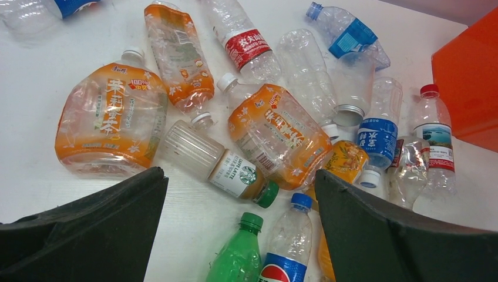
How wide is the blue Pepsi label located at 357,38, so I know how far to open the claw?
Answer:
Approx. 5.5 centimeters.
How long is the blue Pepsi label located at 357,38 from one end to the other?
Answer:
Approx. 8.6 centimeters.
How far off is the orange juice bottle located at 182,64 from whoever took this picture?
Answer:
Approx. 37.7 centimeters.
how far away is the blue Pepsi label located at 357,38 from the camera in this shot
Answer:
Approx. 52.4 centimeters.
